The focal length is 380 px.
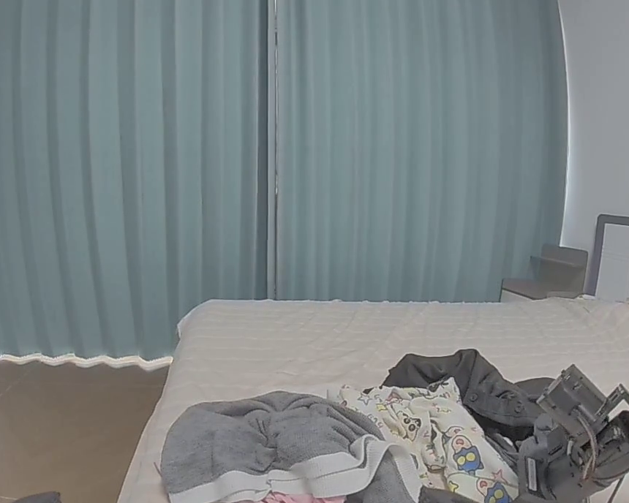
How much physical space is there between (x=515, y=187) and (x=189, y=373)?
6.595 ft

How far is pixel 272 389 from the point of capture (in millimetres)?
728

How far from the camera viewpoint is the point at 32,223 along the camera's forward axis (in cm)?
155.2

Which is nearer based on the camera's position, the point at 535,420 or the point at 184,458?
the point at 184,458

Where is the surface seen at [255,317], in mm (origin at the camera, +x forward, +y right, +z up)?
(1244, -195, -220)

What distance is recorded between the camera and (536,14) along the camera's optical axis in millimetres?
1977

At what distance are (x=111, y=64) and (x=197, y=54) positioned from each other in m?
0.410

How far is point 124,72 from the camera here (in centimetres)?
157.4

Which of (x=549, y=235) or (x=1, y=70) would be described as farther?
(x=549, y=235)

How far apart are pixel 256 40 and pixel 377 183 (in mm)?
884

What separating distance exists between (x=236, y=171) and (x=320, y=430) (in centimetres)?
148.8

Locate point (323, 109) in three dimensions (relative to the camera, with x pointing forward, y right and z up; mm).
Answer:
(1779, 56, 672)

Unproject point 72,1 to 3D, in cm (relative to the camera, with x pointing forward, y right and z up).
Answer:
(146.2, -110.8, 129.0)

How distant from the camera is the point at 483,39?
1911mm

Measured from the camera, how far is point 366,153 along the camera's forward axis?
1847 millimetres

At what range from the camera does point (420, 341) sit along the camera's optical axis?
110.1cm

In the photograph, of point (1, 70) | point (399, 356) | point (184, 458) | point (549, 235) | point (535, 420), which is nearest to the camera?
point (184, 458)

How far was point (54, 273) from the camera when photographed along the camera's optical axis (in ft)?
5.278

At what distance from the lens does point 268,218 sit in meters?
1.773

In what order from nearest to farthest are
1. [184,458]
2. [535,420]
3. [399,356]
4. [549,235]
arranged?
[184,458] → [535,420] → [399,356] → [549,235]

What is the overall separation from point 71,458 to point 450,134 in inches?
85.99

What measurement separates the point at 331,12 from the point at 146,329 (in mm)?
1821
